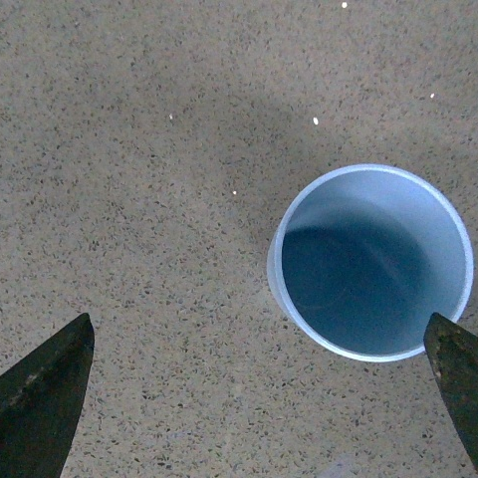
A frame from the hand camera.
side offset from the gripper to the blue cup: 8.3 centimeters to the right
remaining stroke from the jaw tips to the blue cup: 12.6 centimeters
